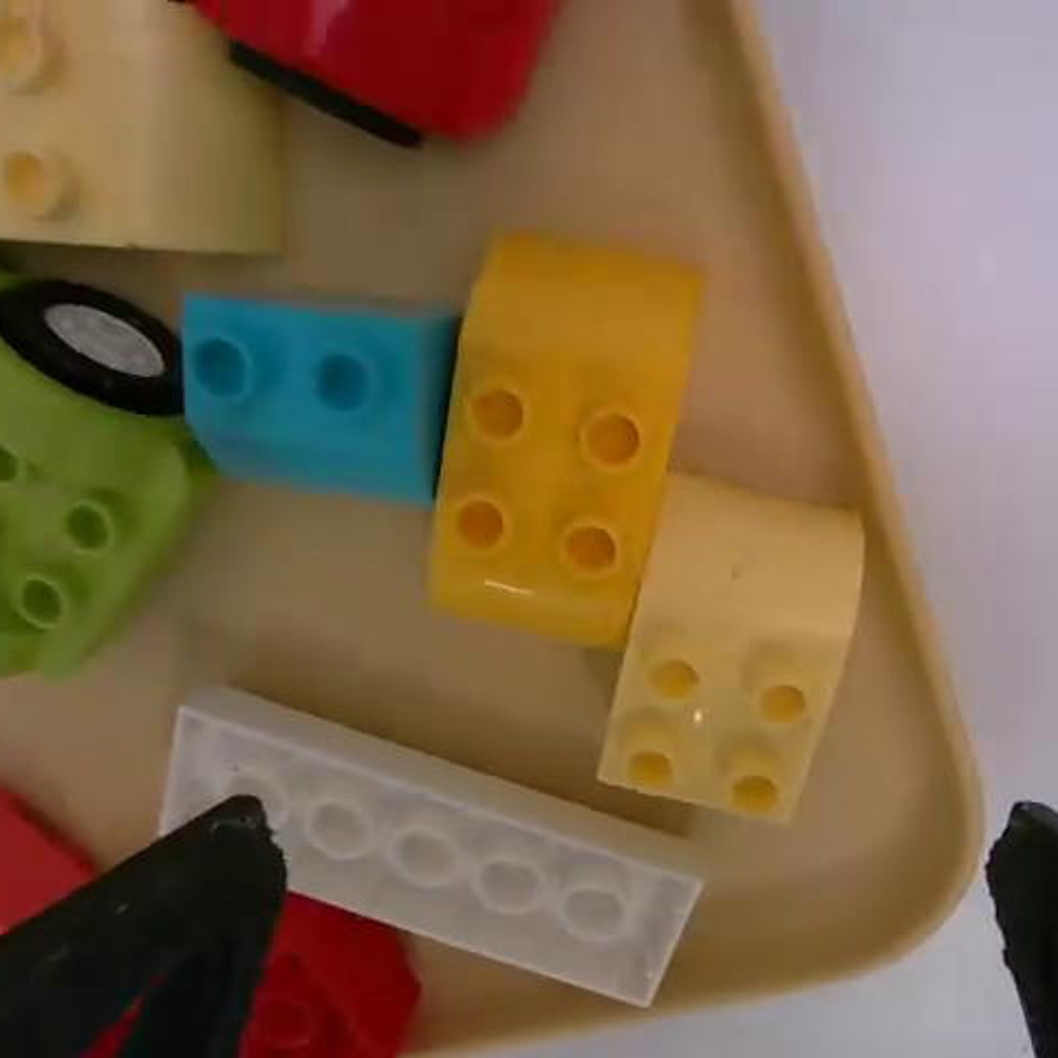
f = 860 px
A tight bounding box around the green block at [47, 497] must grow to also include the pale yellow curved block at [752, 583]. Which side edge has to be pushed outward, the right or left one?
right
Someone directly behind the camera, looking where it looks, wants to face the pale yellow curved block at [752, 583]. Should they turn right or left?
right
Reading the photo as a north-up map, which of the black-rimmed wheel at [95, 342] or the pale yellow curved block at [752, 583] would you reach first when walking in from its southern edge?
the pale yellow curved block
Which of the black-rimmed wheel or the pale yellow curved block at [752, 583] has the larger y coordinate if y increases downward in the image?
the pale yellow curved block
